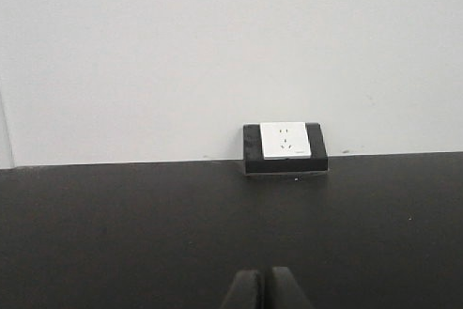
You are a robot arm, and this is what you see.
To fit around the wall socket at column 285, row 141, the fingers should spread 84 mm.
